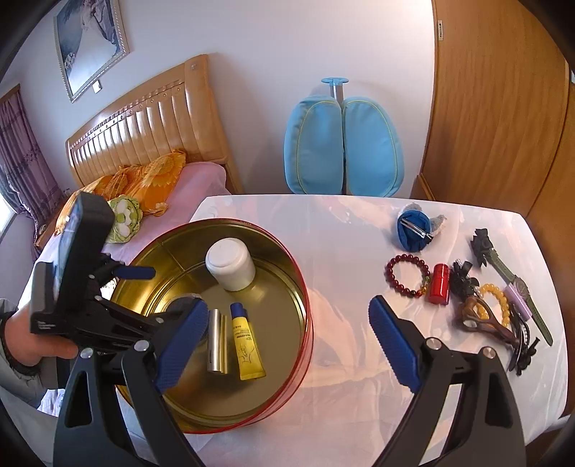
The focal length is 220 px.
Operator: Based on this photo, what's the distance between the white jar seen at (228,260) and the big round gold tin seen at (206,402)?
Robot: 187 millimeters
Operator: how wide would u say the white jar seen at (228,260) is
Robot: 55 millimeters
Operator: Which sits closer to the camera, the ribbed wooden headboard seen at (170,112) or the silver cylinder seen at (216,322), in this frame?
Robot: the silver cylinder
